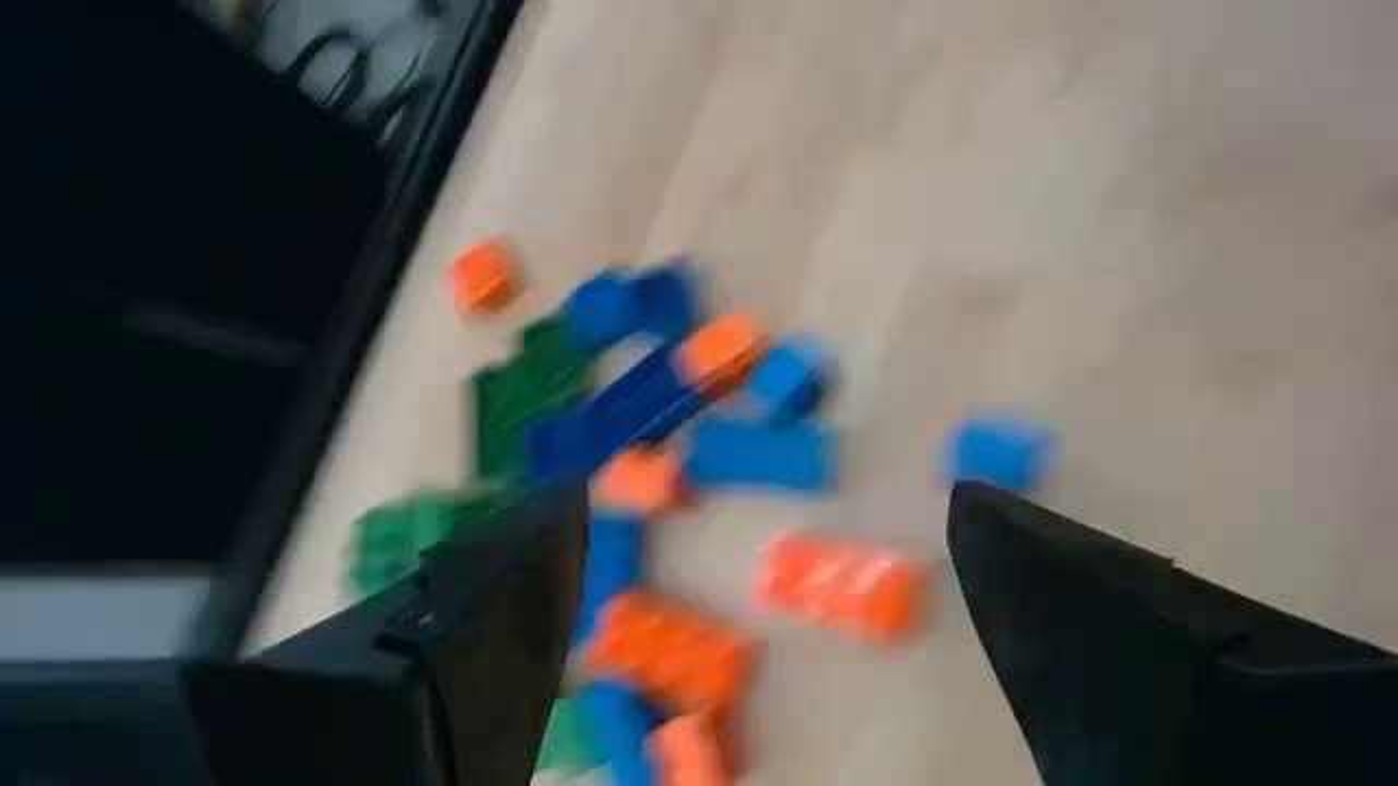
Operator: Turn the image a quarter turn anticlockwise: which of the blue block seen at (754, 455) or the orange block seen at (662, 647) is then nearer the right-hand edge?
Robot: the orange block
Operator: Which has less clearance from the photo's bottom edge, the blue block seen at (754, 455) or the orange brick seen at (483, 271)?
Robot: the blue block
Operator: Splitting the image down the middle, would the right piece hold more or less of the orange brick seen at (483, 271) than the left piece?
Robot: less
Operator: To push the blue block seen at (754, 455) toward the orange brick seen at (483, 271), which side of the blue block seen at (754, 455) does my hand go on, right or left, from the camera's view?
Robot: right
Operator: If paint floods the photo upward from the bottom, does the orange block seen at (662, 647) stay clear of it longer than the orange brick seen at (483, 271)?
Robot: no
